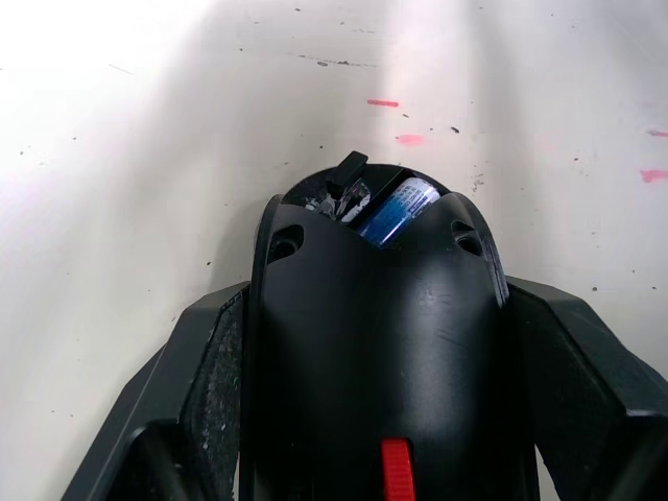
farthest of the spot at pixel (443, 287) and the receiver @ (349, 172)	receiver @ (349, 172)
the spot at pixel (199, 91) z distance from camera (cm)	14.3
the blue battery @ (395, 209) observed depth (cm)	9.8
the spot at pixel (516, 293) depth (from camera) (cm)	8.6
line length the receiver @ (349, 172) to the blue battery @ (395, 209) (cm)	1.8
